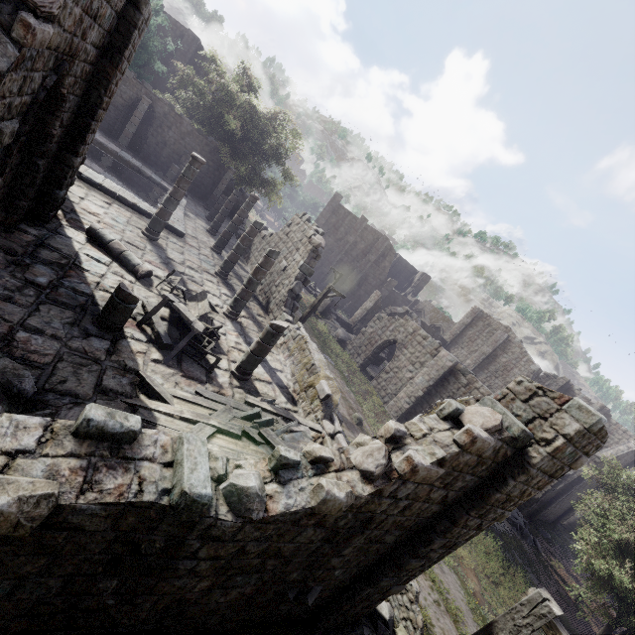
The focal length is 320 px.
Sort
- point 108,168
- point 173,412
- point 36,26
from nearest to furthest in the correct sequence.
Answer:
point 36,26
point 173,412
point 108,168

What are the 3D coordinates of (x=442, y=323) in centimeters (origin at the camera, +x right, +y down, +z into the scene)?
(1759, 91, 4484)

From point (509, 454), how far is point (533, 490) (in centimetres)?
127

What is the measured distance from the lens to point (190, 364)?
8875mm

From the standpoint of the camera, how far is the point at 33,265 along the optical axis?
766 centimetres

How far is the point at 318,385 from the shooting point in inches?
422

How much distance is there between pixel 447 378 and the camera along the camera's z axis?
2048 centimetres

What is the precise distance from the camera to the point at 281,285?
52.7 feet

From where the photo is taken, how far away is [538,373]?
3553cm

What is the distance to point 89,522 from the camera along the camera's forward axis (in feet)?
9.90

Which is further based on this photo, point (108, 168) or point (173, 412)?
point (108, 168)

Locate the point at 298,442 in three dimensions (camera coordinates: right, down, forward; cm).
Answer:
(-49, 314, 801)

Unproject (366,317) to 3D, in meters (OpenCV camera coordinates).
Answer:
(5.40, 0.05, 34.94)

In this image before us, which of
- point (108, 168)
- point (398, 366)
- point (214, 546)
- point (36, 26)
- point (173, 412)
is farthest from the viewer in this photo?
point (398, 366)

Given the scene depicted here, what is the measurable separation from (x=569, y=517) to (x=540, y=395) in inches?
1975

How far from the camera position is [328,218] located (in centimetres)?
4688

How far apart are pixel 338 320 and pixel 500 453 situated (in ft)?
95.3

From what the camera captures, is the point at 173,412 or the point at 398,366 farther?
the point at 398,366

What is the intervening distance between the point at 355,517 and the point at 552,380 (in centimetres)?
4747

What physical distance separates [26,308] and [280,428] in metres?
6.13

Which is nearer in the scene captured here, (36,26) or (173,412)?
(36,26)

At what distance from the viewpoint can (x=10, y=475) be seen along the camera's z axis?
8.79 feet

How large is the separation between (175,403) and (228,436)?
4.76 feet
